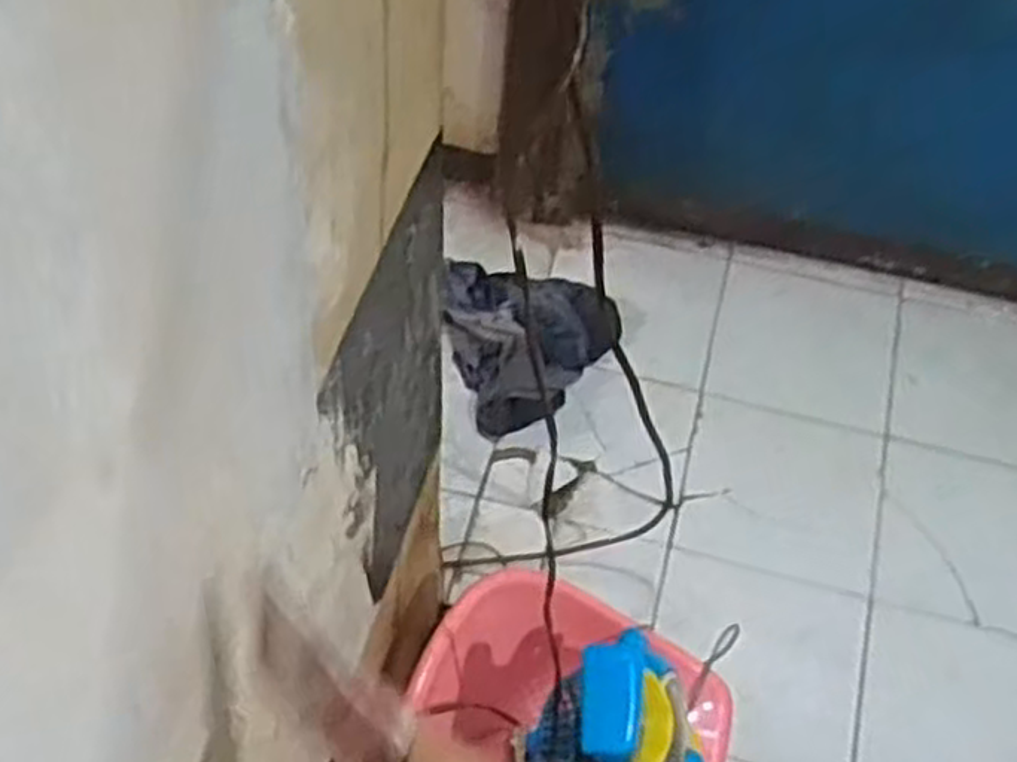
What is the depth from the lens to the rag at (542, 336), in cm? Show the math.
Opposite edges: (444, 324), (622, 324)
Actual size parallel to the image plane ≈ 29.3 cm
Apparent size = 622 - 444 = 178 px
Focal length ≈ 1080 px
Depth = focal length × actual size / apparent size = 1080 × 29.3 / 178 = 177.8 cm
